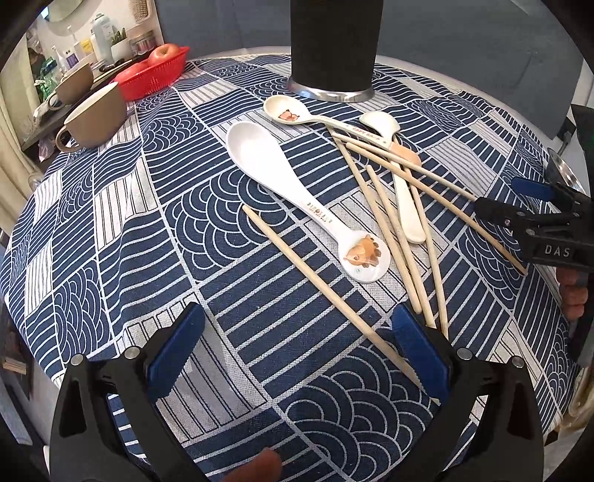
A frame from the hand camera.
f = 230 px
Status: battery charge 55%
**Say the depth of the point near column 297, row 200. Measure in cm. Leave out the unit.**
14.2

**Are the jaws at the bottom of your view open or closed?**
Wide open

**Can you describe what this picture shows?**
A round table with a blue and white patterned cloth holds white spoons, wooden chopsticks, a mug and a red basket, with gripper jaws in the foreground and another gripper on the right.

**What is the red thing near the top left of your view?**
A basket with fruit

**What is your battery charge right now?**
My battery charge is 55%.

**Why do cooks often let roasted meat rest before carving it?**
Resting helps the meat keep its juices when it is cut.

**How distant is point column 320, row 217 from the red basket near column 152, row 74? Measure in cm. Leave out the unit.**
38.6

